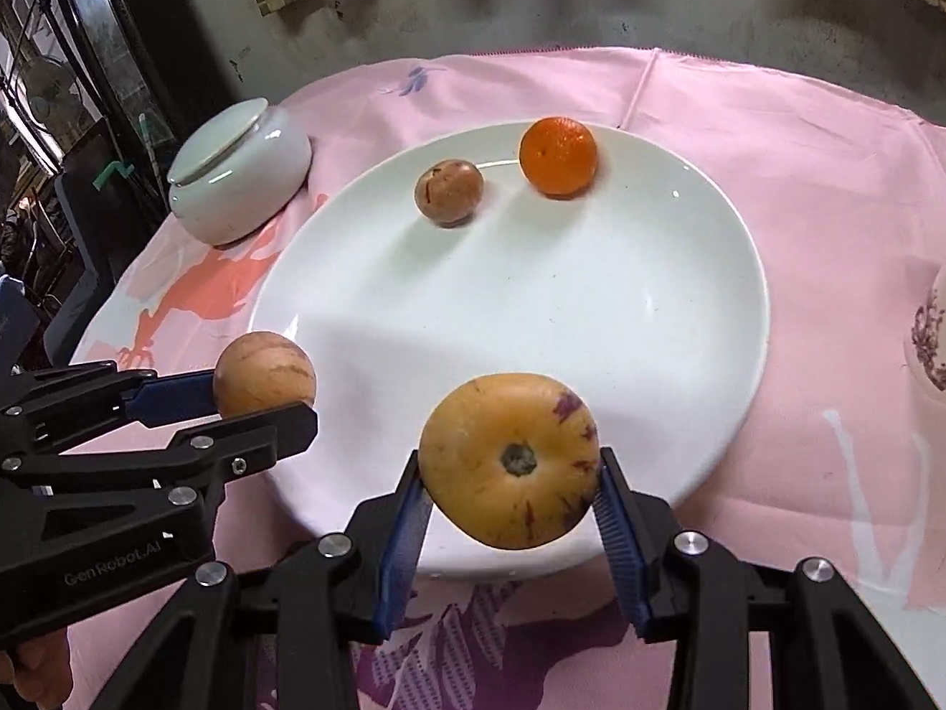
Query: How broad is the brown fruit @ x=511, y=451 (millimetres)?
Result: 44 millimetres.
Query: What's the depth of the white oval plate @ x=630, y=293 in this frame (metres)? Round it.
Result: 0.20 metres.
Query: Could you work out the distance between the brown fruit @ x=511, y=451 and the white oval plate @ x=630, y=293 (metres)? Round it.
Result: 0.13 metres.
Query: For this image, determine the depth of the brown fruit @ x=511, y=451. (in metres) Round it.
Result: 0.10 metres.
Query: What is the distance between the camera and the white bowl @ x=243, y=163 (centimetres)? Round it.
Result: 27 centimetres.
